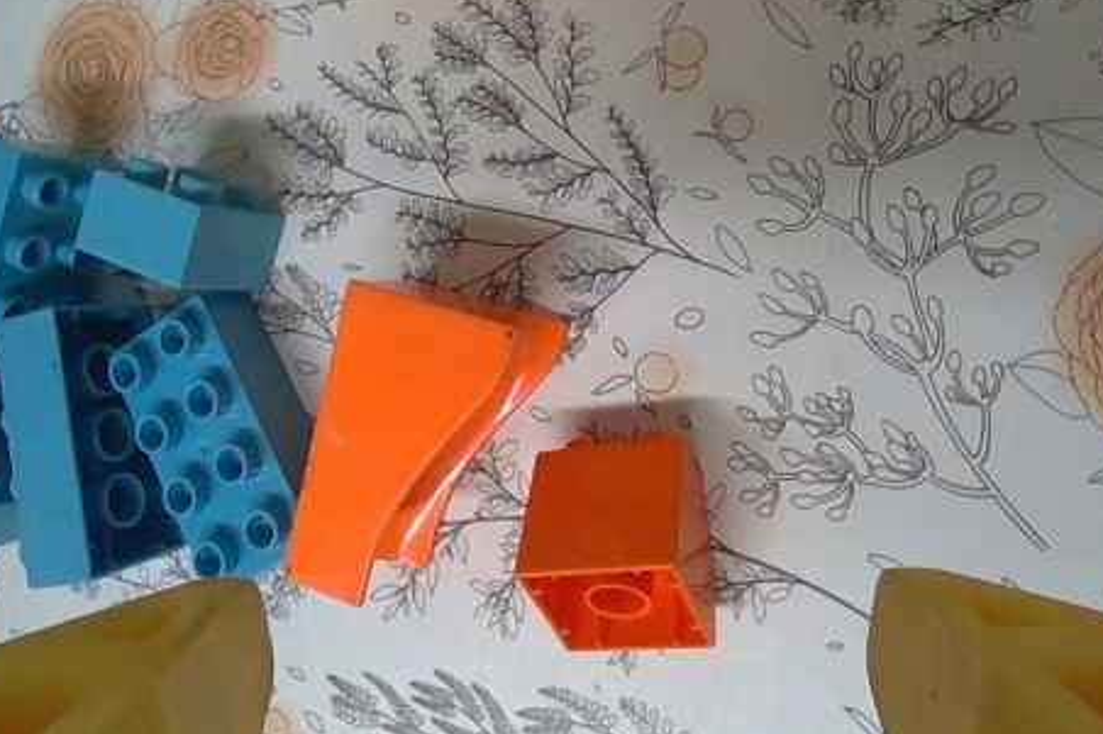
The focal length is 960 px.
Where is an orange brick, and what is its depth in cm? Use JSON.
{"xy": [616, 540], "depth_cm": 17.6}
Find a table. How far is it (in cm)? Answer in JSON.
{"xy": [1040, 37], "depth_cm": 18.1}
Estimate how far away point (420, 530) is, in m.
0.216
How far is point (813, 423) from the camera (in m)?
0.193
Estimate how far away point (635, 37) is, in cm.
20.7
